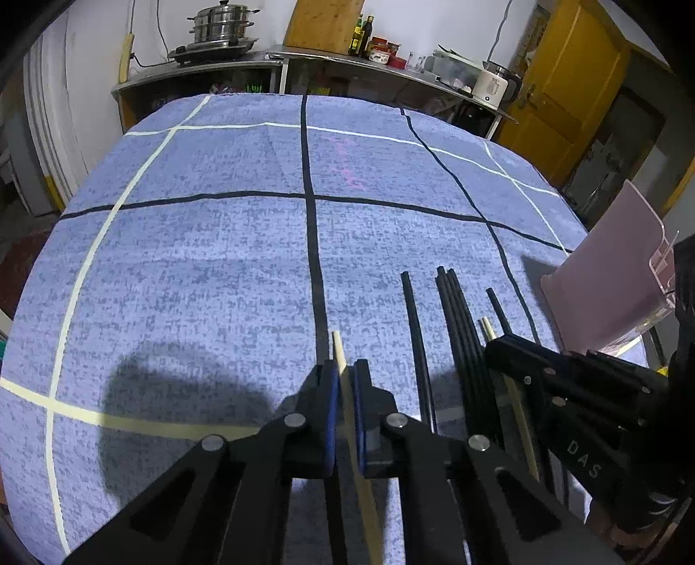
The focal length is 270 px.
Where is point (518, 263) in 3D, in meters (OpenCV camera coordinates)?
(0.162, -0.033, 0.207)

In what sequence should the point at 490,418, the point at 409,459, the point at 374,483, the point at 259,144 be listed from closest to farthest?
the point at 409,459 → the point at 374,483 → the point at 490,418 → the point at 259,144

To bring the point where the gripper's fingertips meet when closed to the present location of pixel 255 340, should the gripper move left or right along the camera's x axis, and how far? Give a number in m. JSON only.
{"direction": "left", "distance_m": 0.043}

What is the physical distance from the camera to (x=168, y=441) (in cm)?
8.8

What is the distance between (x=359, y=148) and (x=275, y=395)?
0.834 ft

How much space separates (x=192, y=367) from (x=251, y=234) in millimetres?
89

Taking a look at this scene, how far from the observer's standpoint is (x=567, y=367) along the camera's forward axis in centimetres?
10.5

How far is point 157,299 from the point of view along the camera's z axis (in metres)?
0.12

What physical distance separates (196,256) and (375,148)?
0.22m

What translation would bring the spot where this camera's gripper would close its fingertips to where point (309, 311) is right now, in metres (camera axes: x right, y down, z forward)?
(-0.018, -0.028, 0.010)

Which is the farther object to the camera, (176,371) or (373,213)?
(373,213)

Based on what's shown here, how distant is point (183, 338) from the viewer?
116 mm

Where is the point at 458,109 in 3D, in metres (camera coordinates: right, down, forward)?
(0.651, -1.071, 1.128)

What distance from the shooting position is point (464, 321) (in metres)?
0.16

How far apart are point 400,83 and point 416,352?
1.50 m

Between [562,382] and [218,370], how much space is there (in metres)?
0.16

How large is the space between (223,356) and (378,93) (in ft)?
4.89

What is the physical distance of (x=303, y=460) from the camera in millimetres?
67

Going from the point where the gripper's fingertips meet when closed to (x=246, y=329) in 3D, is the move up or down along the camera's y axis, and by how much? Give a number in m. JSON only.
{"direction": "up", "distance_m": 0.019}

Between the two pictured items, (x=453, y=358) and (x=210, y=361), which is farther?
(x=453, y=358)

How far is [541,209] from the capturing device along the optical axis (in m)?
0.31

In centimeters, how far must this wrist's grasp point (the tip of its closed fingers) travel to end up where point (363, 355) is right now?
1.3

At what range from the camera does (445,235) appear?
0.655 ft

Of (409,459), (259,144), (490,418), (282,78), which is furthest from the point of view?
(282,78)

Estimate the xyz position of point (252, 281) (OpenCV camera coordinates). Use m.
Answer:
(-0.051, -0.009, 0.142)

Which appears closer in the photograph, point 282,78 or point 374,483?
point 374,483

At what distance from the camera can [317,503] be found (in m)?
0.09
